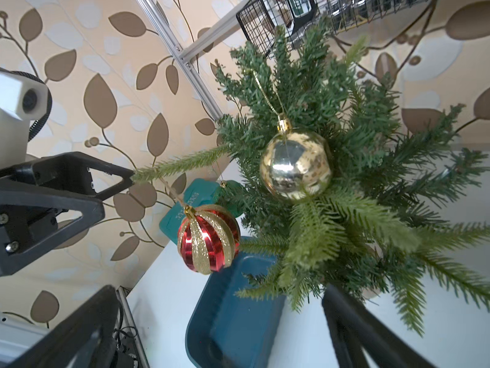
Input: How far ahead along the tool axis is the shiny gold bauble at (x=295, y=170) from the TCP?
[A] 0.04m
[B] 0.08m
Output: B
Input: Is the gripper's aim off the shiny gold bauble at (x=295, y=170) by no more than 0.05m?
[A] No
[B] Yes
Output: A
